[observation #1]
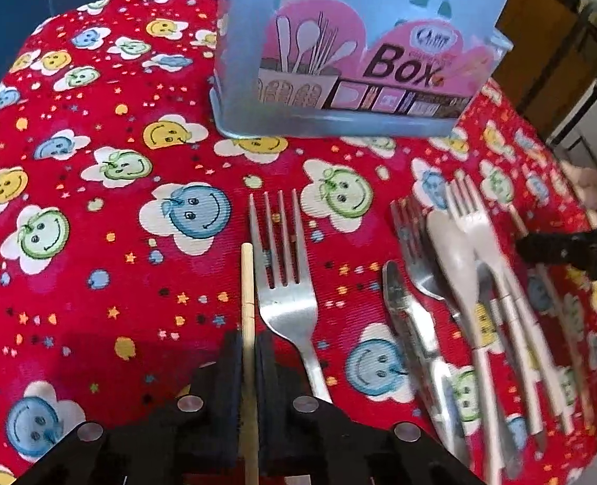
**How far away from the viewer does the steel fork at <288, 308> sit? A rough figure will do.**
14 centimeters

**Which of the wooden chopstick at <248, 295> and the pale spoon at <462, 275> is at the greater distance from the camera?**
the pale spoon

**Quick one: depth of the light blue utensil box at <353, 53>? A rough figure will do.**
15 centimeters

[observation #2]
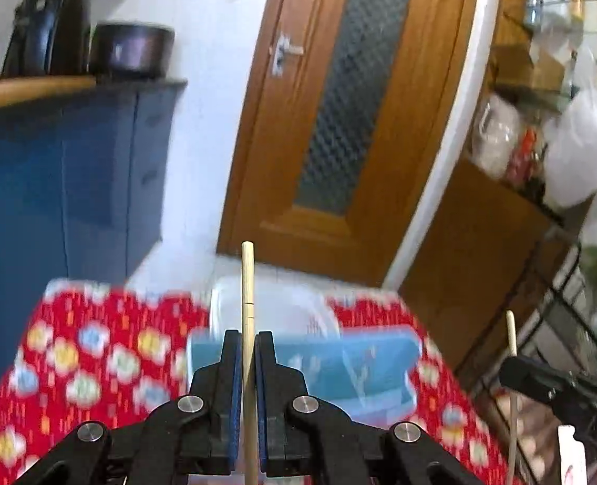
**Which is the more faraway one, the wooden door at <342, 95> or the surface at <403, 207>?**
the surface at <403, 207>

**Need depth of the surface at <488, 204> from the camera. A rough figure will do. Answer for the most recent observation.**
100 centimeters

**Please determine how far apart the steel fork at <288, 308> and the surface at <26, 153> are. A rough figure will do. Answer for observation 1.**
19 centimeters

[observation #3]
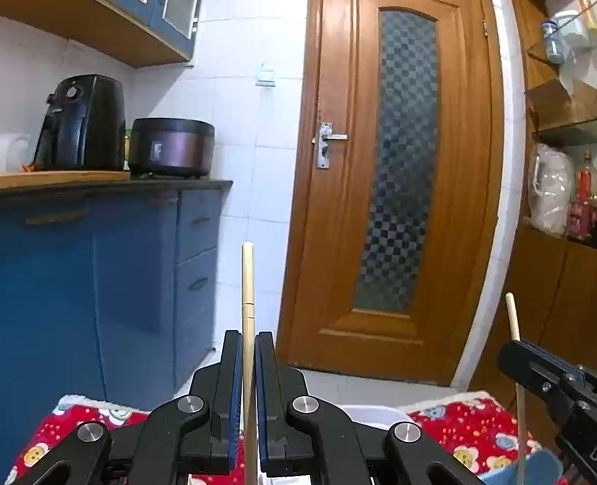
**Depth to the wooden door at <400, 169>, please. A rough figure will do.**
123 centimeters

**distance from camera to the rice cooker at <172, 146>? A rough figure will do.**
100 centimeters

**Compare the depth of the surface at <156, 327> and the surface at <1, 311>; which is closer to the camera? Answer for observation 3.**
the surface at <1, 311>

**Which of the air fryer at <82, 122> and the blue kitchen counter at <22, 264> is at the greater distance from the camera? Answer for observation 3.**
the air fryer

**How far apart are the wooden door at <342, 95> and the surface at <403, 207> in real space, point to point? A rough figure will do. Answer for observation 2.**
58 centimeters

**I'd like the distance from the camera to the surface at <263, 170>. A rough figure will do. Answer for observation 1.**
16 centimeters

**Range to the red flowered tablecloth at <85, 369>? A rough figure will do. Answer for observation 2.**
28 centimeters

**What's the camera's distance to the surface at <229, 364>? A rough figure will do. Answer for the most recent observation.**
9 centimeters

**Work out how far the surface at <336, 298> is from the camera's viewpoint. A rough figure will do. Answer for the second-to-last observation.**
50 centimeters

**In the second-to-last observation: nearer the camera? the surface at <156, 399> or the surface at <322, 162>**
the surface at <156, 399>

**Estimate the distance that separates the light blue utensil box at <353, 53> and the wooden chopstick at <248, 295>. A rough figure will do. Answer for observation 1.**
13 centimeters

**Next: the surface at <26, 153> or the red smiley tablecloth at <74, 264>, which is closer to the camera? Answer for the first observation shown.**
the red smiley tablecloth at <74, 264>

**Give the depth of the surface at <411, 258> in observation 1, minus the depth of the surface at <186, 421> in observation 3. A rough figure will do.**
10 centimeters

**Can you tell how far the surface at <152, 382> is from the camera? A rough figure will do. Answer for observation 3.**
87 centimeters

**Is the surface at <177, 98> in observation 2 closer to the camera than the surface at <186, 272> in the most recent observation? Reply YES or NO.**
NO

